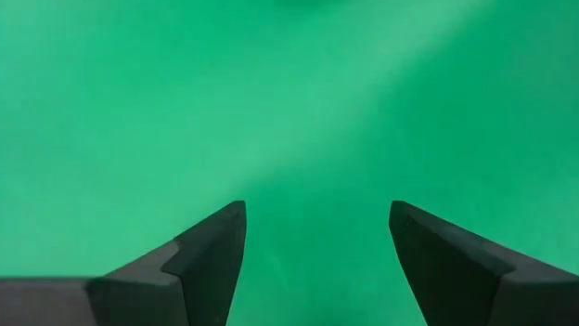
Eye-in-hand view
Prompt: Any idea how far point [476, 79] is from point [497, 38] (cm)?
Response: 4

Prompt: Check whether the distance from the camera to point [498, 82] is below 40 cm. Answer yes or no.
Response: Yes

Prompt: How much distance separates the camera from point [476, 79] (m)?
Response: 0.25

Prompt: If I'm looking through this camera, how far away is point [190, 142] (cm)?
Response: 22

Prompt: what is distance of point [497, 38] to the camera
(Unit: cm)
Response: 26

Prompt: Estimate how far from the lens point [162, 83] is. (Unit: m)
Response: 0.22

